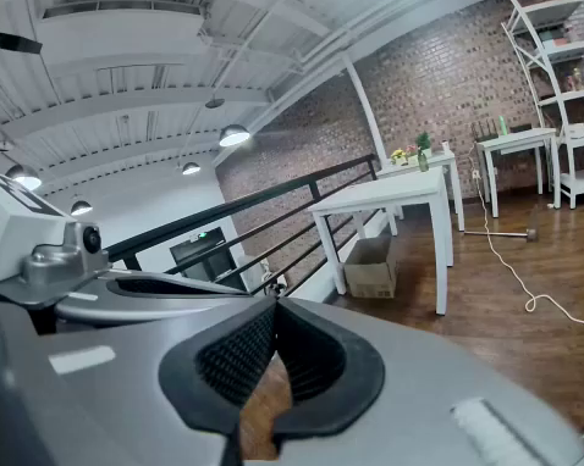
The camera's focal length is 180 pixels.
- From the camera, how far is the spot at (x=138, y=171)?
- 144.7 in.
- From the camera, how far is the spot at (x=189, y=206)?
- 182.7 in.
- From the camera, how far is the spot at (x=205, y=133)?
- 137.5 in.
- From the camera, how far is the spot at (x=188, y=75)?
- 65.8 in.
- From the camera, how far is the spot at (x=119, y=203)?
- 136.8 in.
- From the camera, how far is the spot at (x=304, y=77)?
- 82.5 in.
